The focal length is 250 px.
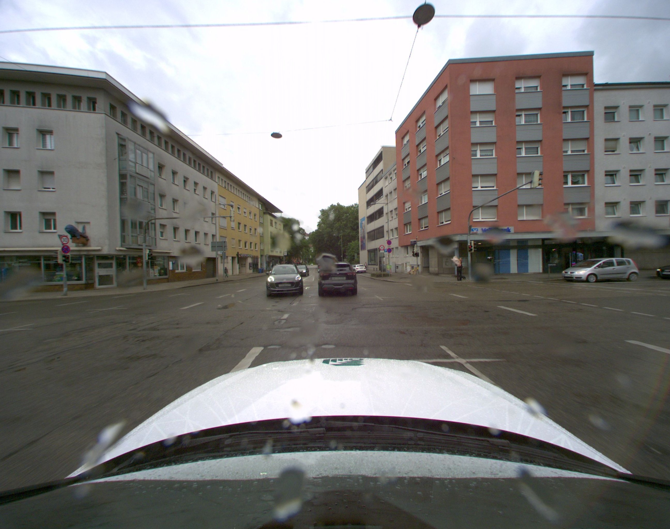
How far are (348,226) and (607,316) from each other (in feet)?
232

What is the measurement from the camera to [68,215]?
1844cm

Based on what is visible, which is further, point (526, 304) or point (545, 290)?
point (545, 290)

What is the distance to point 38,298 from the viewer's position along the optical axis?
15438mm

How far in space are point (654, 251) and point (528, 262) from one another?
35.0 ft

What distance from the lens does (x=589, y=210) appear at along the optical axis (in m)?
21.8

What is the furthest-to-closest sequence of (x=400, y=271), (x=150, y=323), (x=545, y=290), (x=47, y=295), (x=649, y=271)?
(x=400, y=271) > (x=649, y=271) > (x=47, y=295) > (x=545, y=290) > (x=150, y=323)

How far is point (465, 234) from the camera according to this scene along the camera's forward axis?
2089 centimetres

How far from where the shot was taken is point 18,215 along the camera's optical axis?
18036 mm

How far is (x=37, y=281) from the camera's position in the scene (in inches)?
723

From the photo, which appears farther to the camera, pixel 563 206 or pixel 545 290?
pixel 563 206

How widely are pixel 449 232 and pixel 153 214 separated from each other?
87.9 ft

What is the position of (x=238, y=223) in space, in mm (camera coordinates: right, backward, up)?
(-17308, -43045, 6693)

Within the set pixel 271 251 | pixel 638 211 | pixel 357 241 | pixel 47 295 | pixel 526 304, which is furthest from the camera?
pixel 357 241

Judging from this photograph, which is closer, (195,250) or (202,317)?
(202,317)

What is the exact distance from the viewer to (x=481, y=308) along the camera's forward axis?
778cm

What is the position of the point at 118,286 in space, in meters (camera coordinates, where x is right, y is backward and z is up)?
(-17.68, -20.01, -1.88)

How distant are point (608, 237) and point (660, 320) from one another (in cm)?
2366

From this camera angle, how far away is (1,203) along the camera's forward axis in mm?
17628

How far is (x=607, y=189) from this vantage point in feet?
71.8

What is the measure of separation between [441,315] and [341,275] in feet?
15.9

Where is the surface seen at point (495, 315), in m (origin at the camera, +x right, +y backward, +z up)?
(4.15, -6.68, -1.39)

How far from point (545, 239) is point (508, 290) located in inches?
571
